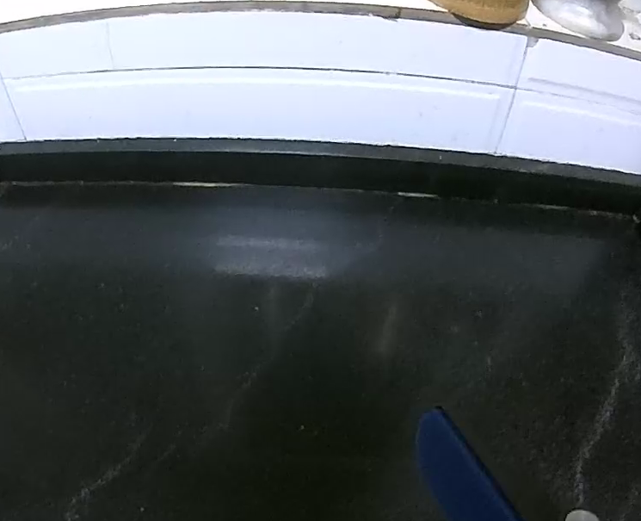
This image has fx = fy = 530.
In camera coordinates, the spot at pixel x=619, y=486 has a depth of 12.8 inches.
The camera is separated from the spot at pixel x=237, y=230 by 17.4 inches.
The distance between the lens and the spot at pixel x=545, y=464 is 13.2 inches.
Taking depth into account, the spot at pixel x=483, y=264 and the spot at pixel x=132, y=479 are 12.6 inches apart.
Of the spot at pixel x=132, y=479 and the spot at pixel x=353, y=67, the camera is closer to the spot at pixel x=132, y=479.
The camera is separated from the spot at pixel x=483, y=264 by 17.2 inches.
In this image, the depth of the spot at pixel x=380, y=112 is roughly 16.9 inches.
